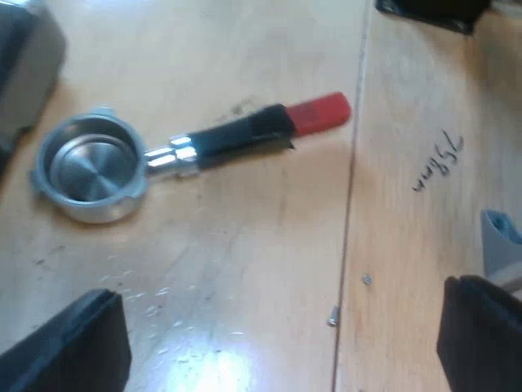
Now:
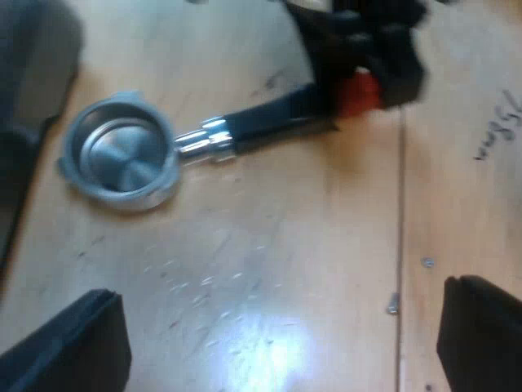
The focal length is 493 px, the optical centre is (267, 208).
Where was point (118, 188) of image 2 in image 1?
[84, 198]
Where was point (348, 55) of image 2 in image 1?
moved
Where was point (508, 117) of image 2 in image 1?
[445, 154]
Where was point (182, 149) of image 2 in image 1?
[150, 162]
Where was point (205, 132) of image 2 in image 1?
[173, 148]
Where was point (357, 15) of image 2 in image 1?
moved
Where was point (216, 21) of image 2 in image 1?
[187, 49]
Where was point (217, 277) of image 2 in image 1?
[173, 286]
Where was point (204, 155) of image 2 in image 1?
[170, 170]
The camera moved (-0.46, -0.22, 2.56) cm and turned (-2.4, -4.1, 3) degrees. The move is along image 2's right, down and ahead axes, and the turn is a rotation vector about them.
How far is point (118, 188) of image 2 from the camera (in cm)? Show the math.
Same point in image 1: (84, 198)
Lens distortion: small
Without the rotation = (84, 198) rotated by (2.4, 4.1, -3) degrees = (122, 186)
Parallax in x = 122 - 118 = 4 px, too small to triangulate
Depth by eye ≈ 28.7 cm
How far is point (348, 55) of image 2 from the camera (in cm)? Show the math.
Same point in image 1: it moved, so can't triangulate
Depth by eye ≈ 24.6 cm
